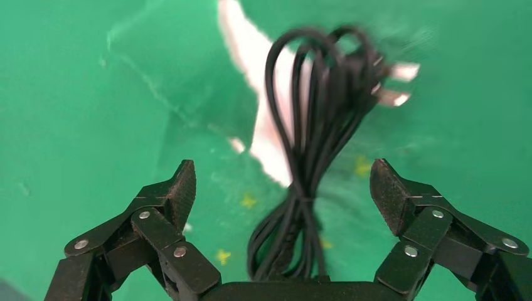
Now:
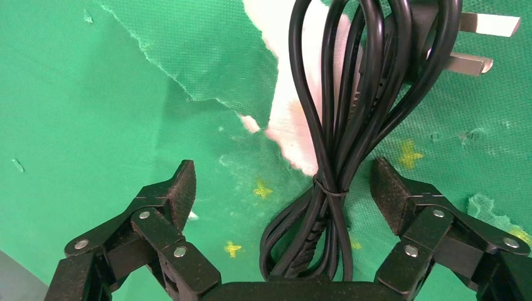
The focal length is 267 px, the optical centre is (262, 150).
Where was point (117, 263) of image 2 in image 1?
on the gripper
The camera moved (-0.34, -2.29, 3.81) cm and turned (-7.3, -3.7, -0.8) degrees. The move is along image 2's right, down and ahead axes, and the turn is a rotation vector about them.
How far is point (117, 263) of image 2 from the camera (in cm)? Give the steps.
Match in image 1: it moves with the camera, so can't triangulate
Depth ~ 9.8 cm
